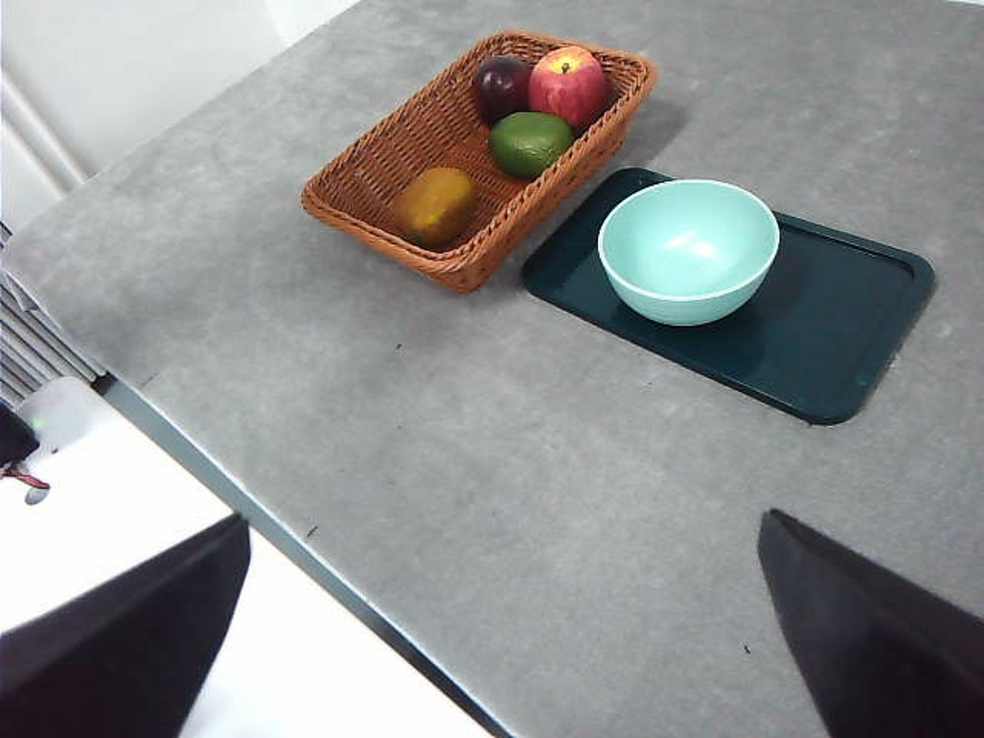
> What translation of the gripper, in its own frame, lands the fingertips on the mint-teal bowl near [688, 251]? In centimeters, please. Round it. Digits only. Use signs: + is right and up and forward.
14, -4, 42
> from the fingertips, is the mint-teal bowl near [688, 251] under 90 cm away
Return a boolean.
True
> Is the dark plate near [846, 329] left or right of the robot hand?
right
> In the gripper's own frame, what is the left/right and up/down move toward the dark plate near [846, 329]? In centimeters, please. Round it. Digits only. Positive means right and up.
23, -8
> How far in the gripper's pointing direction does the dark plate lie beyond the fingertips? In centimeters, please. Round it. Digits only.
34
